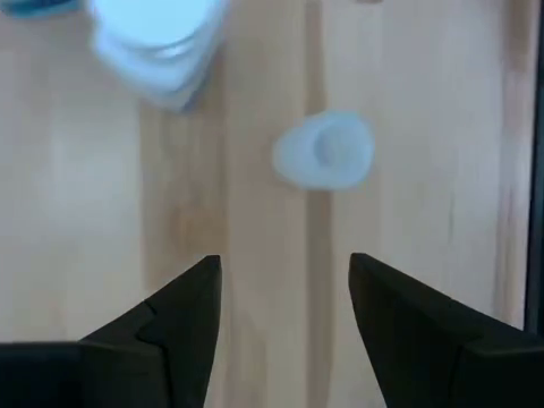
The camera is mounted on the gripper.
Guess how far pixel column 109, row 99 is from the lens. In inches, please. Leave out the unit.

7

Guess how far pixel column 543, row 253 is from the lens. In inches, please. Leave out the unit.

9

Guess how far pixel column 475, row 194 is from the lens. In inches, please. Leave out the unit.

9

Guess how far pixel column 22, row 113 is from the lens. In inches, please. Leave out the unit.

7

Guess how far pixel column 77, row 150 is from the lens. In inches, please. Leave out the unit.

7

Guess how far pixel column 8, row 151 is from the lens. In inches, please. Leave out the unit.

7

